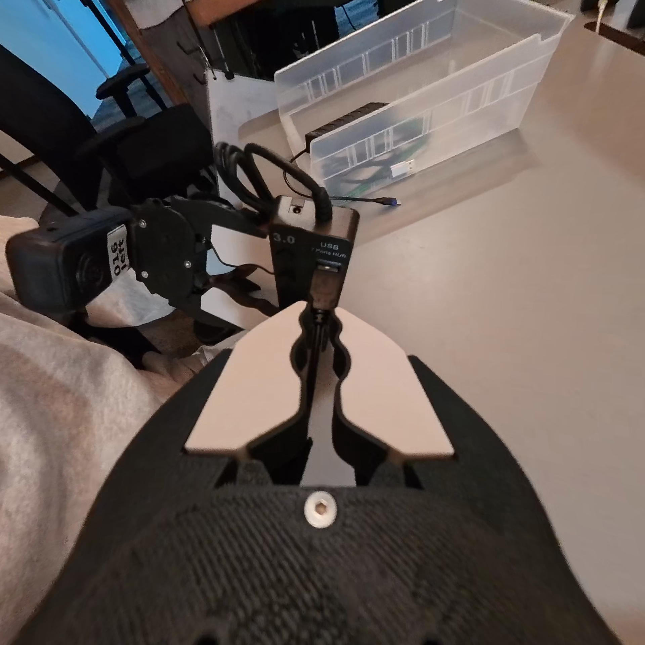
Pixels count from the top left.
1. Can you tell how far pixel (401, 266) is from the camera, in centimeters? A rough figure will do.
I'd say 31 centimeters.
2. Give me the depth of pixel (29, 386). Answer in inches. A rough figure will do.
Roughly 9 inches.
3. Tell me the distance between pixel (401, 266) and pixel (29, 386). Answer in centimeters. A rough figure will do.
It's about 38 centimeters.
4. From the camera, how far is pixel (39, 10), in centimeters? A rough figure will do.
Around 298 centimeters.
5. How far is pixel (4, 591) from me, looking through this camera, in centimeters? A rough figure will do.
About 17 centimeters.
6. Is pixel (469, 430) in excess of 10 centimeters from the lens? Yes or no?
No.
